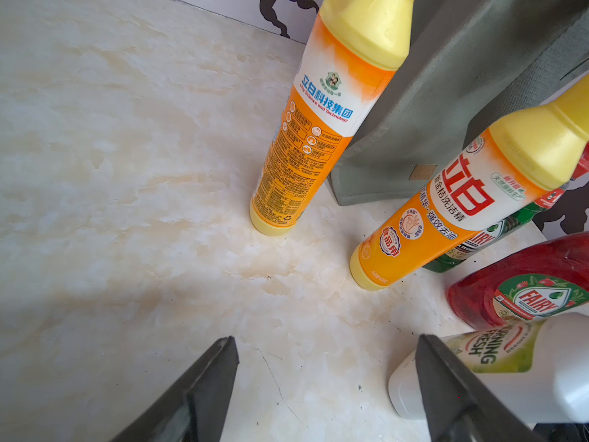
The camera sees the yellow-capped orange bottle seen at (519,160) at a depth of fourteen centimetres.
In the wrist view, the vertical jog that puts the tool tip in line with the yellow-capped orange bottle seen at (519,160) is five centimetres up.
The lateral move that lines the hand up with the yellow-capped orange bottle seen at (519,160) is eleven centimetres right.
